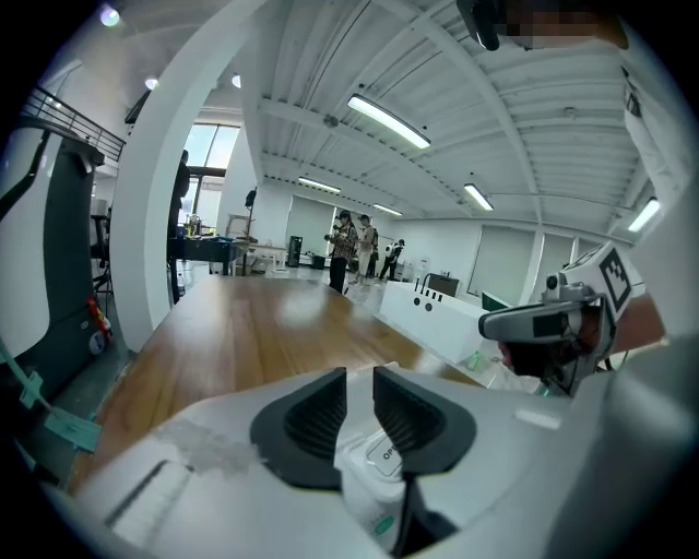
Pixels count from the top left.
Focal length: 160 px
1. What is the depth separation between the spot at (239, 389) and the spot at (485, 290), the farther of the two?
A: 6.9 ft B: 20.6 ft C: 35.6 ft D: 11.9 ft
D: 11.9 ft
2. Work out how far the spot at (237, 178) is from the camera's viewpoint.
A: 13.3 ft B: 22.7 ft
A: 13.3 ft
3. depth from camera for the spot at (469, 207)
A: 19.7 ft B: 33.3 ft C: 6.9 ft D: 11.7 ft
D: 11.7 ft
